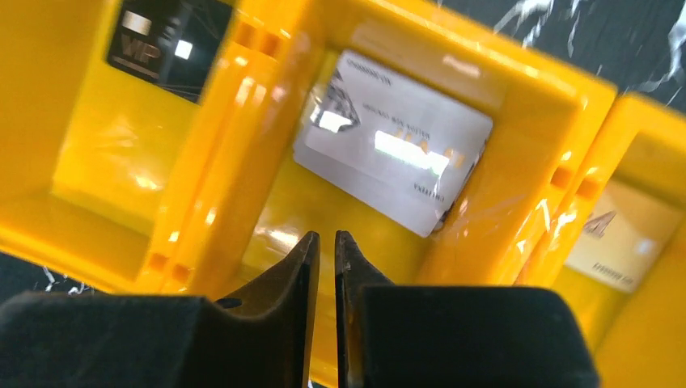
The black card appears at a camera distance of 18.6 cm.
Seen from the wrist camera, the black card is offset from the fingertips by 8.3 cm to the left.
